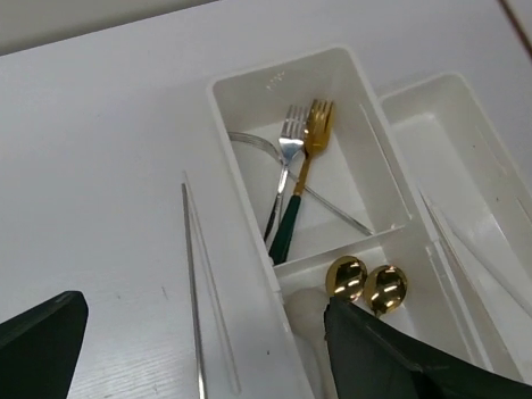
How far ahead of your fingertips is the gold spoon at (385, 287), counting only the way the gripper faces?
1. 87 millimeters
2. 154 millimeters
2. 154 millimeters
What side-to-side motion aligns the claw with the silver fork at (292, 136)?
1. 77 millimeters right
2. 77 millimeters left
1. 77 millimeters right
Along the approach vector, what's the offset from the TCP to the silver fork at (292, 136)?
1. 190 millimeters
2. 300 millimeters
2. 300 millimeters
